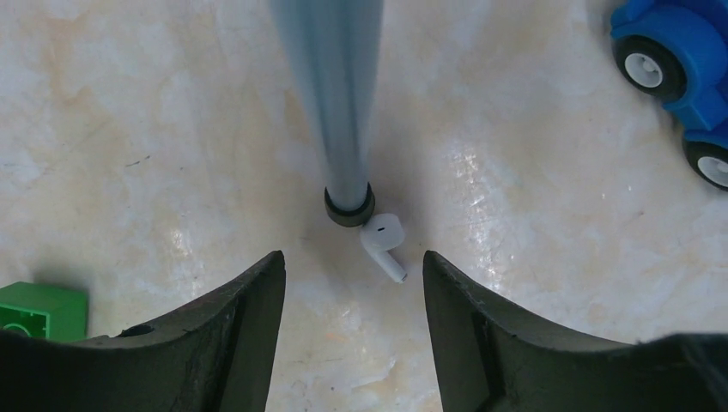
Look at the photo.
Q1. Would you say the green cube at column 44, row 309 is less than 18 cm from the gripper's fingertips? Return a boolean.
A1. True

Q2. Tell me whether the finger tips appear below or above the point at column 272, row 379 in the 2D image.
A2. Above

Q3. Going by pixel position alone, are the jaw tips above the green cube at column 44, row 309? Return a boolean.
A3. True

